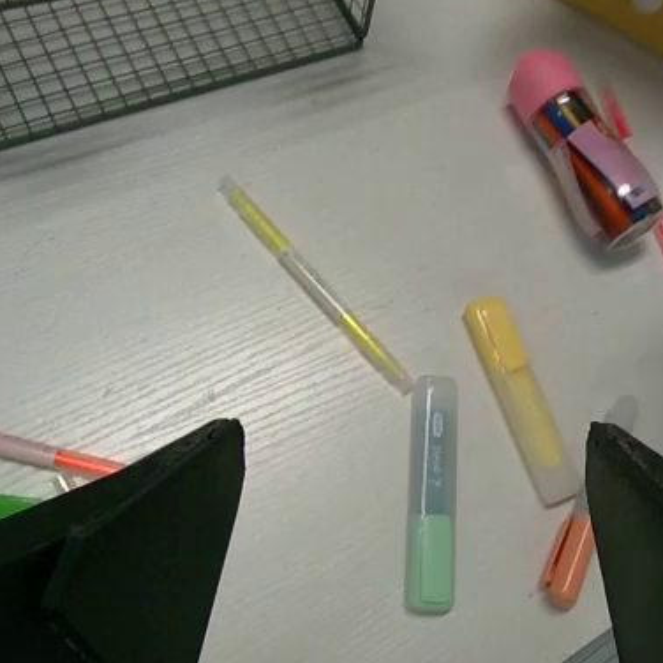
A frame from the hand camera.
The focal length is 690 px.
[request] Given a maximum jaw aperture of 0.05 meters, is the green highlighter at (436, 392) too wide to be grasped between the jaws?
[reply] no
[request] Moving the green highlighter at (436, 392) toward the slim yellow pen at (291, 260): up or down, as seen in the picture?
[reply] up
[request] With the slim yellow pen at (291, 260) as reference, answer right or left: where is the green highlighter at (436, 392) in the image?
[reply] right
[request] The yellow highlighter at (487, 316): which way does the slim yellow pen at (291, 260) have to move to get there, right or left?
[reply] right
